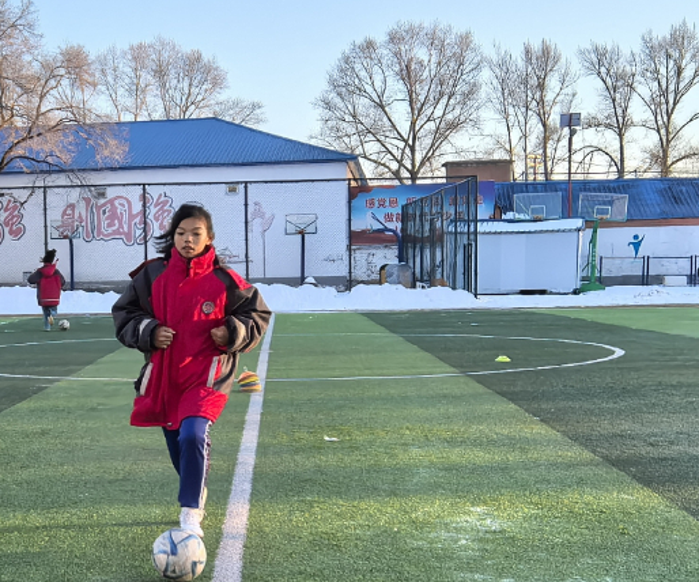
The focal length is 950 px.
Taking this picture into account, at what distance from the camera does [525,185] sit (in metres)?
45.7

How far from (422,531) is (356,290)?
24227mm

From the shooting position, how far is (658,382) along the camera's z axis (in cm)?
1076

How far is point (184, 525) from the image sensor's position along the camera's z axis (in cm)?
474

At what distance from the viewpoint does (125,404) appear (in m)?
9.94

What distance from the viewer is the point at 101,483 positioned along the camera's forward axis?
257 inches

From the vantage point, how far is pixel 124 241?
130 feet

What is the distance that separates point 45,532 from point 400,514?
2.00 metres

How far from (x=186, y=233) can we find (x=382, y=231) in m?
38.1

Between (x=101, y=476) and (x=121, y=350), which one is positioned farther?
(x=121, y=350)

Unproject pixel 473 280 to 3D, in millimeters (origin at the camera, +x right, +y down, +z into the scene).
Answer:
(3758, -309, 28375)

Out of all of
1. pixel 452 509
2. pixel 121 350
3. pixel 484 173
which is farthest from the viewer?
pixel 484 173

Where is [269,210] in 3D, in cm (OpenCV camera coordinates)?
(-325, -335, 3933)

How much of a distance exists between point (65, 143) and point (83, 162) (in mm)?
2162

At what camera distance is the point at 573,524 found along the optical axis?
209 inches

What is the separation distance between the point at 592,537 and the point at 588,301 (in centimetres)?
2487

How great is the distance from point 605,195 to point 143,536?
41734mm

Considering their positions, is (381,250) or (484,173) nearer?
(381,250)

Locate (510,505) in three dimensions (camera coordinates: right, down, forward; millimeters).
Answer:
(985, 1304, 5751)

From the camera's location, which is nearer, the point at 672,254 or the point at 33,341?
the point at 33,341

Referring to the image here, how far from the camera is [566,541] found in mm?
5000

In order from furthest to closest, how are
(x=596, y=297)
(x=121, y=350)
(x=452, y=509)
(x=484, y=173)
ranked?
(x=484, y=173) → (x=596, y=297) → (x=121, y=350) → (x=452, y=509)

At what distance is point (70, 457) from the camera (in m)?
7.40
